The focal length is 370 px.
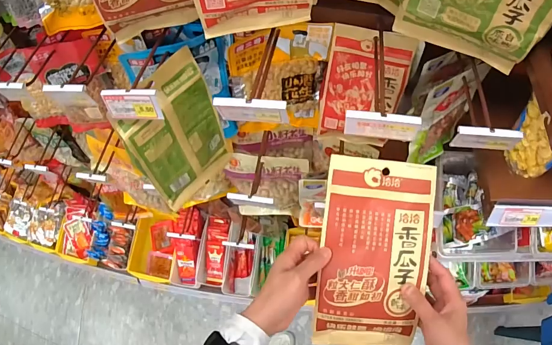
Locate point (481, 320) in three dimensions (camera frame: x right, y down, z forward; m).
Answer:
(0.734, 0.579, 1.152)

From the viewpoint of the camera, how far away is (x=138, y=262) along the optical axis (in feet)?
4.011

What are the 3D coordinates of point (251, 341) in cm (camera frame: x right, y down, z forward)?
(-3.4, 17.3, 35.6)

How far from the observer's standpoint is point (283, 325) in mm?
380

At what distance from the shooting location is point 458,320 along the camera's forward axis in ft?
1.170

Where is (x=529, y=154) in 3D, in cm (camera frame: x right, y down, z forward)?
(35.6, -2.3, 43.4)

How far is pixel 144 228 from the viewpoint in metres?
1.276

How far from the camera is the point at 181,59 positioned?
49.2 centimetres

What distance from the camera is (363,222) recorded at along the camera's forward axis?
0.413m

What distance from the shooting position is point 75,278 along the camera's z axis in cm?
140.4

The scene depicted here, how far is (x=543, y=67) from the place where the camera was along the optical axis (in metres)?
0.329

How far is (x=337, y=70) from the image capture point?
21.72 inches
